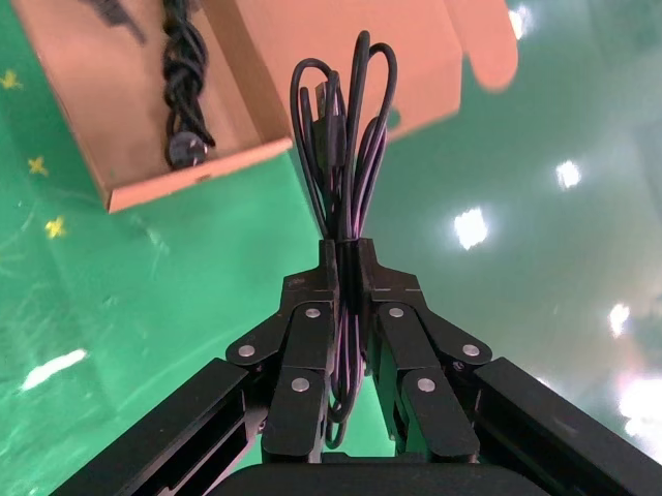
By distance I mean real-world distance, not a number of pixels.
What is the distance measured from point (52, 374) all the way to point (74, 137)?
19.9cm

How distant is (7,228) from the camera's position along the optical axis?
0.35 meters

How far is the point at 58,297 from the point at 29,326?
0.03 metres

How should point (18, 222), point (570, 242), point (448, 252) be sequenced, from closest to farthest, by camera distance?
point (18, 222)
point (448, 252)
point (570, 242)

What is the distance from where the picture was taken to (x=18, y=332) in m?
0.35

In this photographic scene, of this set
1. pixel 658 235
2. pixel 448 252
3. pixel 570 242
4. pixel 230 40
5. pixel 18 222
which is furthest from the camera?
pixel 658 235

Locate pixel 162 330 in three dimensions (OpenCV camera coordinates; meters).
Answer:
(-0.153, 0.075, 0.404)

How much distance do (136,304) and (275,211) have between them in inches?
6.84

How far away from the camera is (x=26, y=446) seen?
337mm

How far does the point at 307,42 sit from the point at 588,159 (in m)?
0.81

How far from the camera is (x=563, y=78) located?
98.0 centimetres

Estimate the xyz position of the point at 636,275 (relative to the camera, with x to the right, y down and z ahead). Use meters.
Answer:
(0.680, 0.061, 1.012)

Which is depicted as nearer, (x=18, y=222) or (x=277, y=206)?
(x=18, y=222)

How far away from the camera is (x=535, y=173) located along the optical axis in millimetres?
850

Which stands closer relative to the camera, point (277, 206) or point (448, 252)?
point (277, 206)

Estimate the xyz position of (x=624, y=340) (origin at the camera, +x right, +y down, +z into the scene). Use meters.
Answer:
(0.600, 0.190, 0.929)

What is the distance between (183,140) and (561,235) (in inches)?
28.89

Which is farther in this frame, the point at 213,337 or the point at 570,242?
the point at 570,242

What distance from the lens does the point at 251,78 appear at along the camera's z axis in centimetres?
43.1

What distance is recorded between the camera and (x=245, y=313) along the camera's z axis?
0.45 m

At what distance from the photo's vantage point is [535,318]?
2.498ft

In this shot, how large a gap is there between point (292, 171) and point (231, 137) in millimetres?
85

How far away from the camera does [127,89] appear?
0.41m
